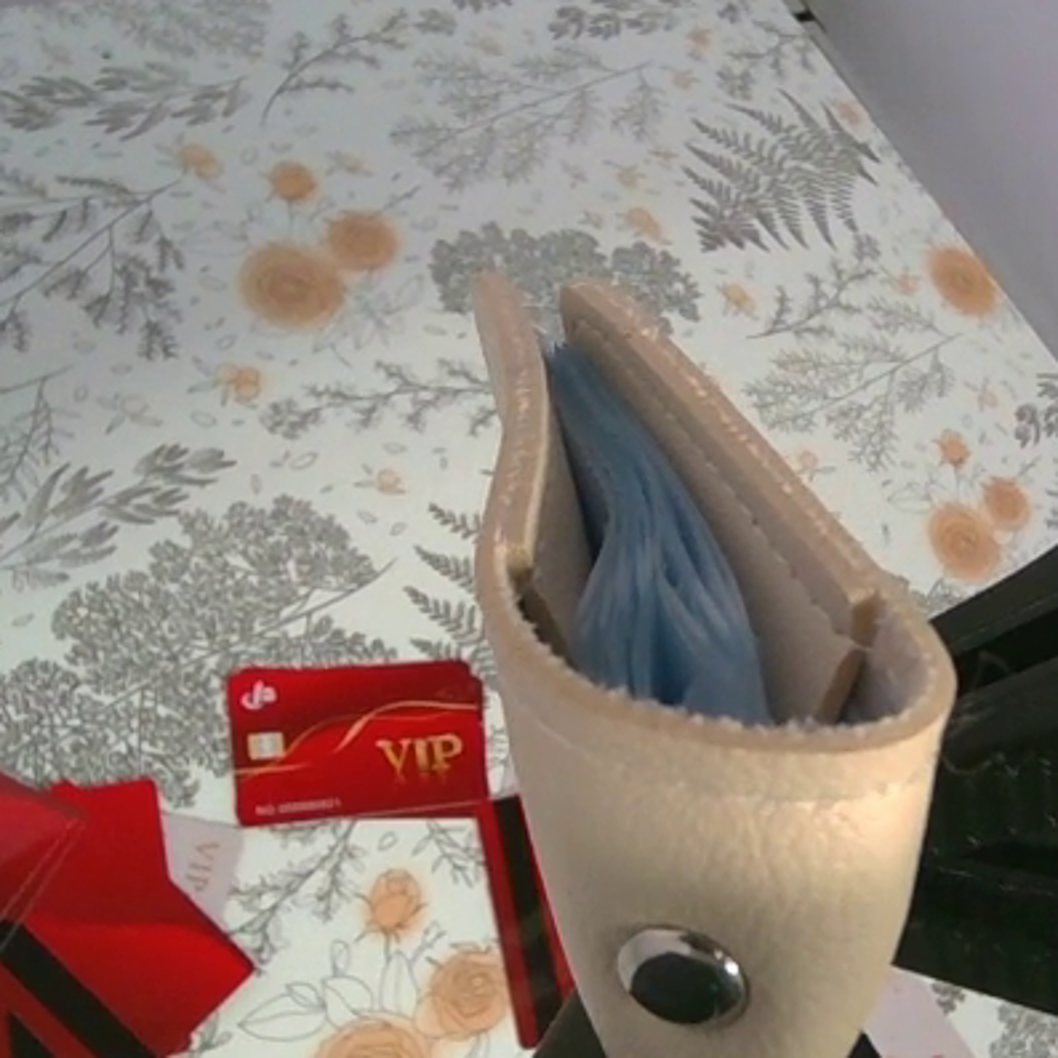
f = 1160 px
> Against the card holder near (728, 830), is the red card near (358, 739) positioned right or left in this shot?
left
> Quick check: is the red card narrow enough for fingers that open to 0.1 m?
yes
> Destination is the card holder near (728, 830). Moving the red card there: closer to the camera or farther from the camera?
closer
